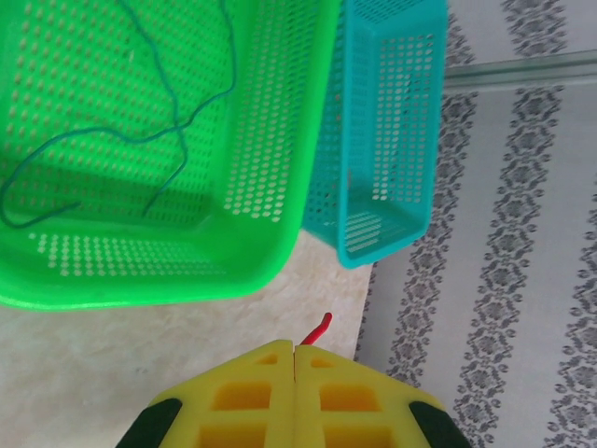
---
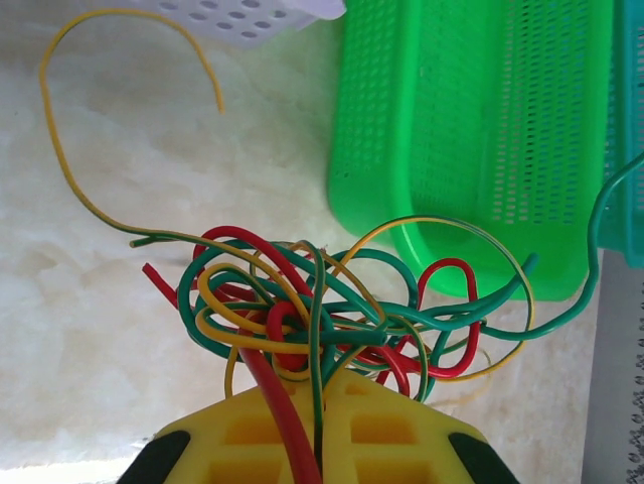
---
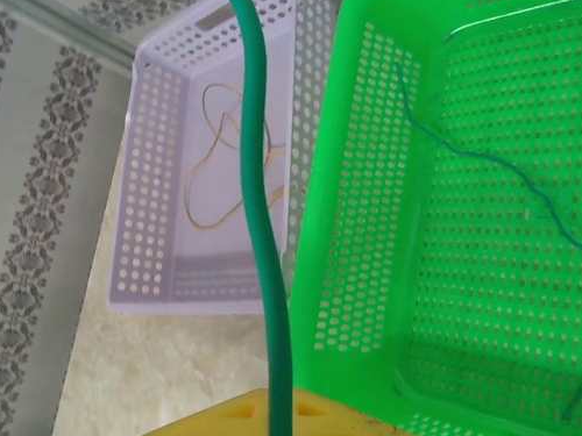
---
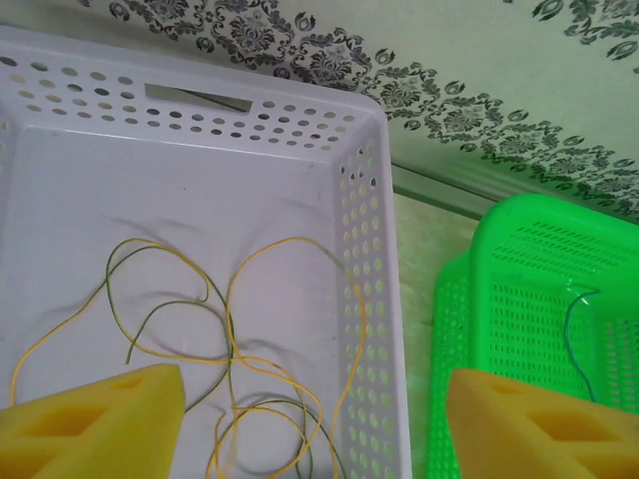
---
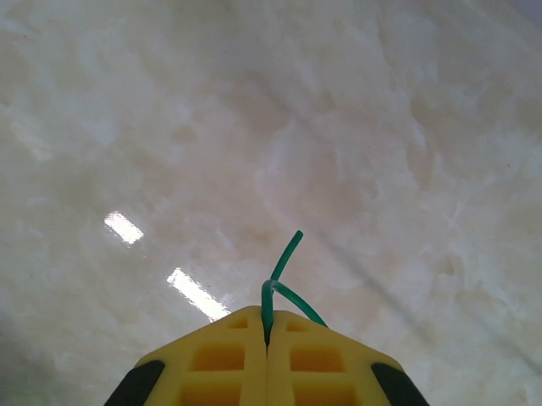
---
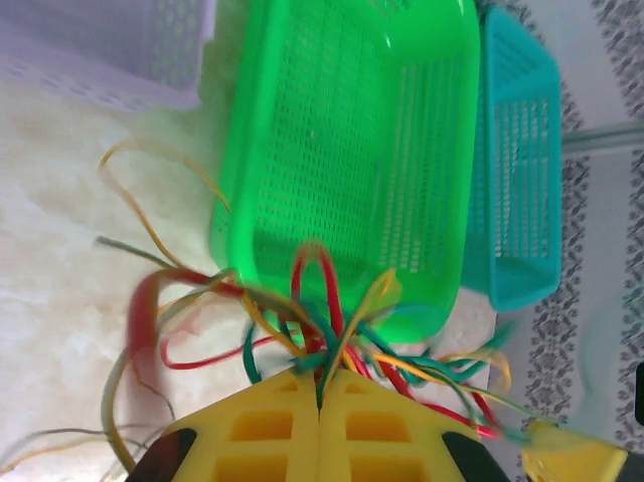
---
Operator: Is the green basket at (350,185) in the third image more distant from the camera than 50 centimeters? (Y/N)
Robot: N
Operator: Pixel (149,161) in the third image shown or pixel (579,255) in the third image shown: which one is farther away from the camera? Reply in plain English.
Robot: Looks like pixel (149,161) in the third image shown.
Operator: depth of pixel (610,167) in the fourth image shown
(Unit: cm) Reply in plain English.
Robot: About 34.6 centimeters.
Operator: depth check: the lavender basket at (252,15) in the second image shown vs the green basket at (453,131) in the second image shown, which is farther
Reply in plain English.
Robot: Farther: the green basket
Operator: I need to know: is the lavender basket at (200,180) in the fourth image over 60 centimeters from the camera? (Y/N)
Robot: N
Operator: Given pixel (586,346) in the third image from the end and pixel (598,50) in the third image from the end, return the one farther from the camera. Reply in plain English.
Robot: Farther: pixel (586,346) in the third image from the end
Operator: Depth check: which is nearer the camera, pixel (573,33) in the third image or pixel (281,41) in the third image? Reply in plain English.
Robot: Pixel (573,33) in the third image is nearer the lens.
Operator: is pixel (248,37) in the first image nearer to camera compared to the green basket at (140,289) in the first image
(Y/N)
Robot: N
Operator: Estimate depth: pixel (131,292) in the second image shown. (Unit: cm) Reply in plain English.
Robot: 20.8 centimeters, roughly.
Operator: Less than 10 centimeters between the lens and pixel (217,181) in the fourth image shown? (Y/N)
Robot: N
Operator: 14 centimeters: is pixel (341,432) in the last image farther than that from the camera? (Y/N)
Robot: N
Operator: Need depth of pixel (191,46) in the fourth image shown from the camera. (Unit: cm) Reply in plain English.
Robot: 29.0 centimeters, roughly.
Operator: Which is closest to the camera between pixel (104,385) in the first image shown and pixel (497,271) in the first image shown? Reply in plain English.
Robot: That's pixel (104,385) in the first image shown.
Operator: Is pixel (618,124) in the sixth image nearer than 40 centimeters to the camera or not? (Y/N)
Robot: N
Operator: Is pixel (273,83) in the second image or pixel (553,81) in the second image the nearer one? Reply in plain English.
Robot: Pixel (273,83) in the second image.
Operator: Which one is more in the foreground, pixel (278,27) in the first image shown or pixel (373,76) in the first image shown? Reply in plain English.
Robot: Pixel (278,27) in the first image shown is closer.
